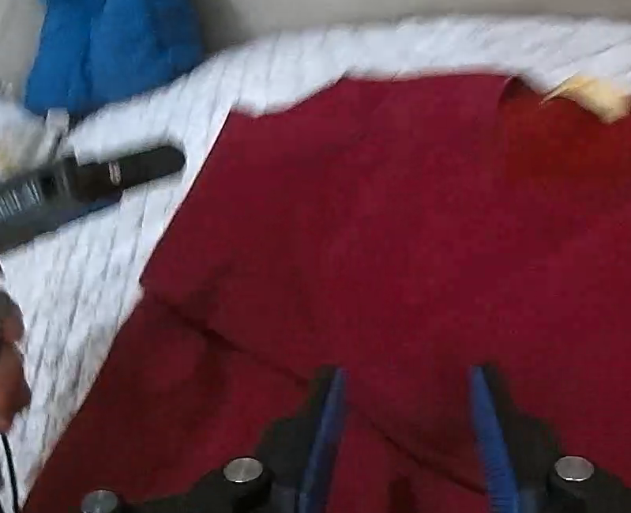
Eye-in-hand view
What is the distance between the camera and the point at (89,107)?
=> Looks like 713 mm.
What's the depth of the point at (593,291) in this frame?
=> Approximately 154 mm.
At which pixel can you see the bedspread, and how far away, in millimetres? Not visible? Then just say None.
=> (113,220), 395 mm
